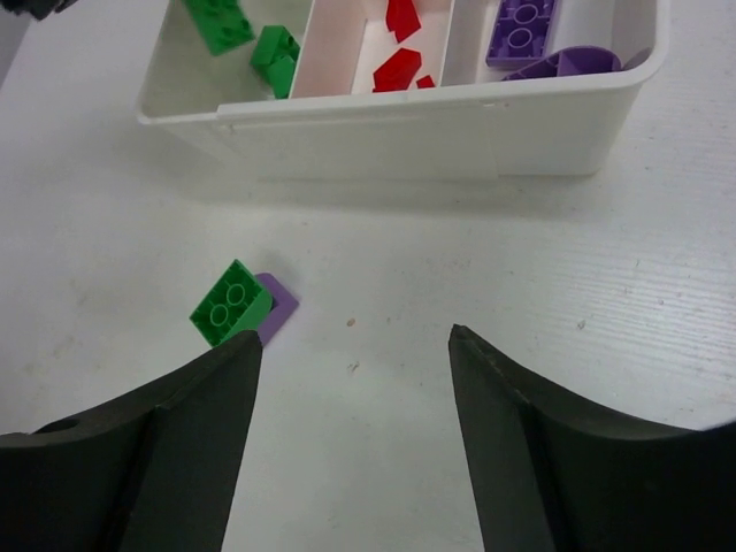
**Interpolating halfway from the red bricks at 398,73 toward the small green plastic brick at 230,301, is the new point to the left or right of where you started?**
left

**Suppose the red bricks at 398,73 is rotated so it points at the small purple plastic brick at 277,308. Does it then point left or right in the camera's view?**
left

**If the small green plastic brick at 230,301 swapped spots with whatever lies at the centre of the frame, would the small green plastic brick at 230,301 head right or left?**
right

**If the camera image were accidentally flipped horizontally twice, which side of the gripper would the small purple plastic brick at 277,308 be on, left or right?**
left

